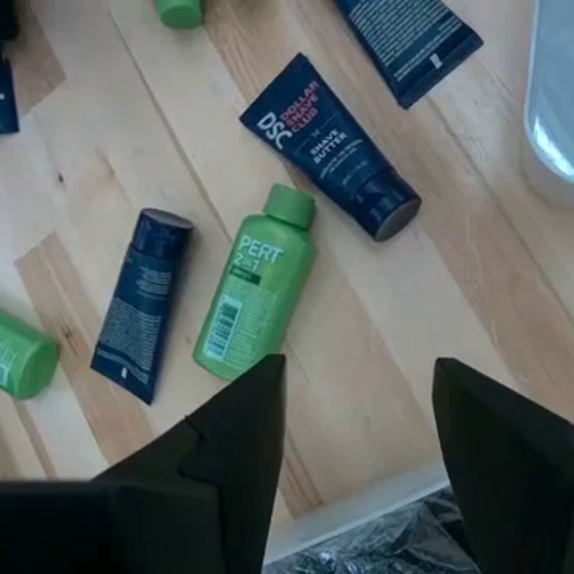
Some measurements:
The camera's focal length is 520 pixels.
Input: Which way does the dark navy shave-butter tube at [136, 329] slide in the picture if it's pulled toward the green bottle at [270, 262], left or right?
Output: Right.
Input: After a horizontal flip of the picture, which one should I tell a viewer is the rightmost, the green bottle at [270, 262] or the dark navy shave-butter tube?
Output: The dark navy shave-butter tube.
